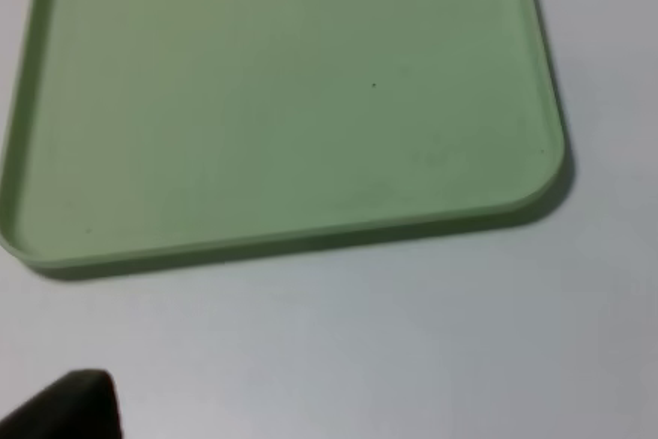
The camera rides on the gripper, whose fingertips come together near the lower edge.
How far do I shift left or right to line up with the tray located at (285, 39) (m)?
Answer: For the tray located at (285, 39): 0.071 meters to the left.
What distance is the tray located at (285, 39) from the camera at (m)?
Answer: Estimated at 0.453 meters.
